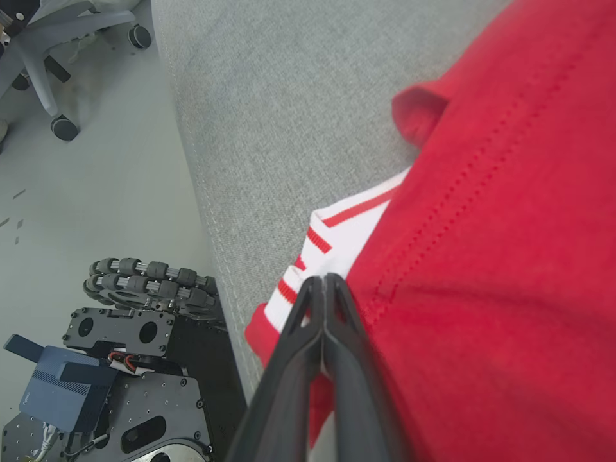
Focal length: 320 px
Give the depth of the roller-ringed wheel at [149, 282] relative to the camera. 359 millimeters
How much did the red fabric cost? The photo can't tell me that.
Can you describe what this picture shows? A dark gripper reaches down to red fabric with a red-and-white striped part on a grey surface, with robot hardware and the base of a wheeled chair off to the left.
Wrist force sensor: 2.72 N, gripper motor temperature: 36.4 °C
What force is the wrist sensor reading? 2.72 N
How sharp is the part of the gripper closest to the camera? The nearest part of the gripper looks blurry and out of focus.
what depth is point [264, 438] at 53 millimeters
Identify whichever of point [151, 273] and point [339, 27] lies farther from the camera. Point [151, 273]
